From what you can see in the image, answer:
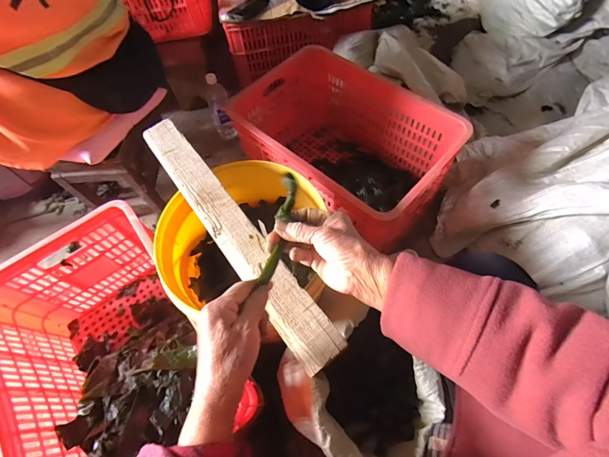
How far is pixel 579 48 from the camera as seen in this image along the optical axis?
125.8 cm

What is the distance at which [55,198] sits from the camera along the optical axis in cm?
110.0

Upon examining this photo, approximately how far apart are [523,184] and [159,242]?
0.89m

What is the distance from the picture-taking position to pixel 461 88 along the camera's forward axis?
1008 millimetres

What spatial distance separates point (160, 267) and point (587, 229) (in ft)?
2.92

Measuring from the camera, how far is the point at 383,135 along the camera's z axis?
1.00 meters

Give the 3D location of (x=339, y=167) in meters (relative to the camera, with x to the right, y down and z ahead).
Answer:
(0.119, -0.205, 1.066)

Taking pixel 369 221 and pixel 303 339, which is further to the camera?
pixel 369 221

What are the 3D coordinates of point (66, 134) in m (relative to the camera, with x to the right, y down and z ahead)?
(-0.513, -0.203, 0.683)

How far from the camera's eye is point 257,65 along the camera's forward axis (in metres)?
1.22

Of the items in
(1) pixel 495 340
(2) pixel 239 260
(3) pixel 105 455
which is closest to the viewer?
(1) pixel 495 340

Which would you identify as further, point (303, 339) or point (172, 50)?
point (172, 50)

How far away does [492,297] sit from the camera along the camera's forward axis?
11.61 inches

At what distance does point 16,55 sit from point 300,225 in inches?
23.76

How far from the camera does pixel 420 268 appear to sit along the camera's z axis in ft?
1.06

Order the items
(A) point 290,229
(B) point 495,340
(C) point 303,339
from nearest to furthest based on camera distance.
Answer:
(B) point 495,340 → (A) point 290,229 → (C) point 303,339

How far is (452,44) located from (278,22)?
841 millimetres

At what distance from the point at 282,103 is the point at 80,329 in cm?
87.8

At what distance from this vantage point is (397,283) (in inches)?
12.59

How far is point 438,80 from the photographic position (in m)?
1.02

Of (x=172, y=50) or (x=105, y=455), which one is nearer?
(x=105, y=455)

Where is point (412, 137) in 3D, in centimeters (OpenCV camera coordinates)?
(30.8, -26.2, 90.7)

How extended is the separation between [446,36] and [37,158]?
1.67 m
